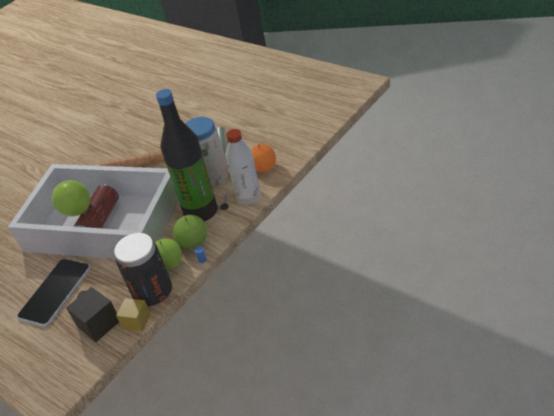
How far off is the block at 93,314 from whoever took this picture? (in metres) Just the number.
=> 1.20
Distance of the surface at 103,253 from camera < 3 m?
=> yep
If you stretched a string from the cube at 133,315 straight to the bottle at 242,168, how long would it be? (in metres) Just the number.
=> 0.37
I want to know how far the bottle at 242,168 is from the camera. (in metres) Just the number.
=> 1.38
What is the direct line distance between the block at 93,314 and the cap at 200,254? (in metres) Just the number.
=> 0.23
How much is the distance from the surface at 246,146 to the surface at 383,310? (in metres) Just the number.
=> 1.04
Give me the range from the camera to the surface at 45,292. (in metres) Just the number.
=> 1.33
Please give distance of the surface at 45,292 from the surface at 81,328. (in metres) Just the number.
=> 0.14
